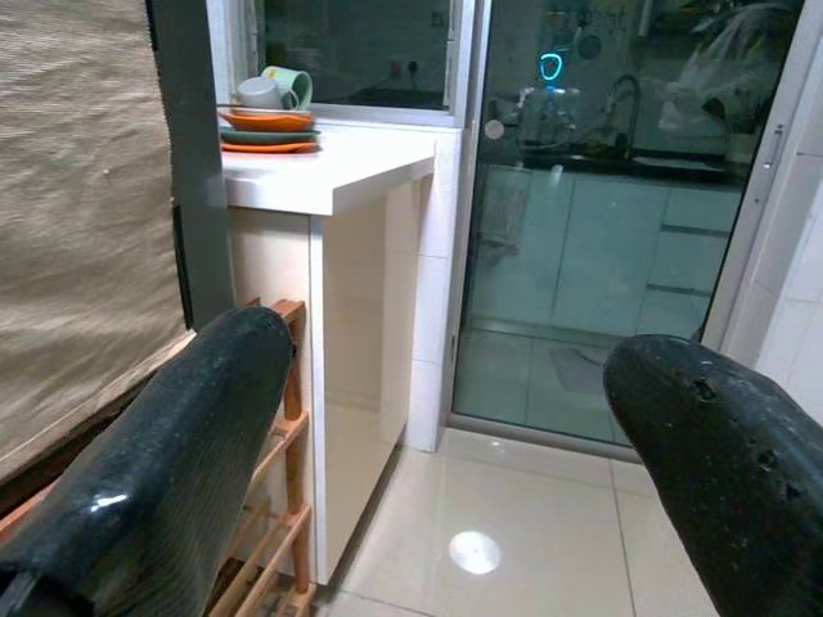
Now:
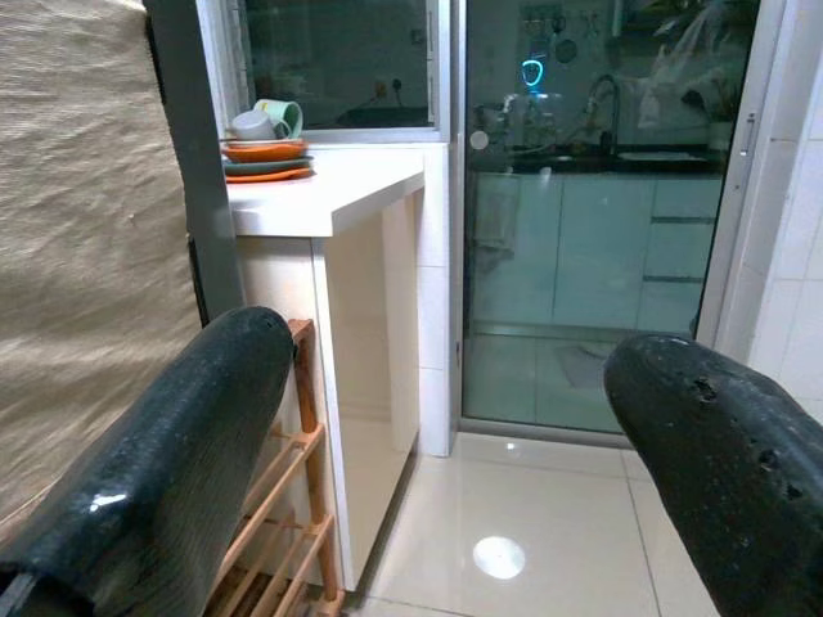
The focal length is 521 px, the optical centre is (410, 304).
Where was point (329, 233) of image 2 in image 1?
[329, 211]
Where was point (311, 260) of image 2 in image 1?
[308, 238]
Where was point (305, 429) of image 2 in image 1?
[288, 416]
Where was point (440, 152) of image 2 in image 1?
[453, 138]
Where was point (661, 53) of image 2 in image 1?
[695, 53]
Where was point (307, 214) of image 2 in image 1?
[309, 190]
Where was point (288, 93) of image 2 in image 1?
[301, 64]
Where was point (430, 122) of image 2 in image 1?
[445, 106]
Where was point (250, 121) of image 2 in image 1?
[256, 88]
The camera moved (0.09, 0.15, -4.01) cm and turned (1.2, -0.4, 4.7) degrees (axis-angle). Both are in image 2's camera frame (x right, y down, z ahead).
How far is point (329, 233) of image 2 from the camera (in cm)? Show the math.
Match in image 1: (329, 211)
Lens distortion: small
Corrected for the turn = (329, 211) rotated by (-1.2, 0.4, -4.7) degrees = (326, 229)
Parallax in y = 229 - 233 = -4 px, too small to triangulate
Depth by eye ≈ 69.0 cm
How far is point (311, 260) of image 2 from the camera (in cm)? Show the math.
Match in image 1: (308, 238)
Lens distortion: small
Corrected for the turn = (308, 238) rotated by (-1.2, 0.4, -4.7) degrees = (307, 258)
Parallax in x = 307 - 311 = -4 px, too small to triangulate
Depth by eye ≈ 72.2 cm
